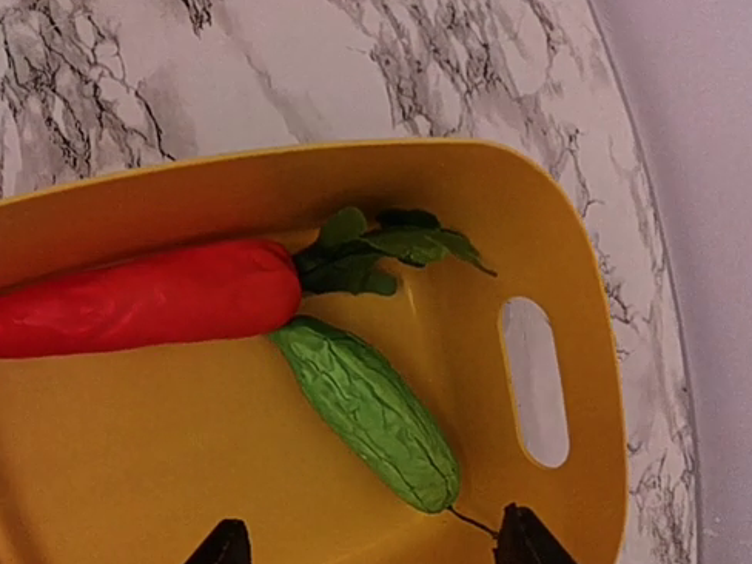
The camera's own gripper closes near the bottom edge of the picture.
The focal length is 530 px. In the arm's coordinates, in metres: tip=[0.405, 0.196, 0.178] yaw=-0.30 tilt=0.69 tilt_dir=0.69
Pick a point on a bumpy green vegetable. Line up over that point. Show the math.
Bumpy green vegetable: at (350, 382)
Going straight down, the gripper lands at: (223, 419)
Offset right in the image ≈ 0.050 m
Offset up in the image ≈ 0.020 m
Image right, in the arm's axes = (cos(yaw), sin(yaw)) = (cos(-0.30), sin(-0.30)) = (0.955, -0.296)
Image up, in the arm's axes = (-sin(yaw), cos(yaw)) = (0.296, 0.955)
Move = offset right × image right + offset up × image up = 0.050 × (0.955, -0.296) + 0.020 × (0.296, 0.955) = (0.054, 0.004) m
Goal = tip + move = (0.405, 0.196) + (0.054, 0.004) = (0.459, 0.200) m
Distance to move = √(0.054² + 0.004²) = 0.054 m
Lined up already (within 0.02 m)? 0.054 ≥ 0.02, so no
